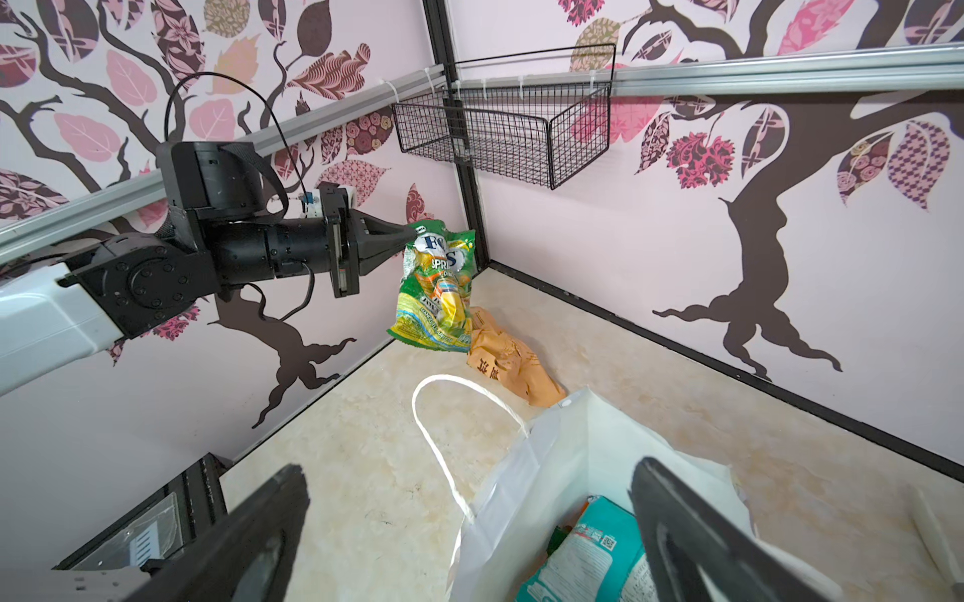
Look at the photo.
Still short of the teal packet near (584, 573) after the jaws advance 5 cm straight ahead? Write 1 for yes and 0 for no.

1

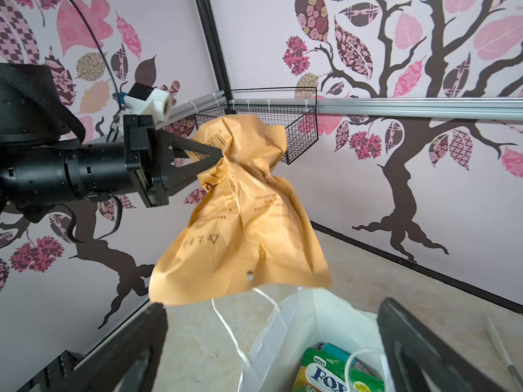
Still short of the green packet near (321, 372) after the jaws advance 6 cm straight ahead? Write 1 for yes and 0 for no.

1

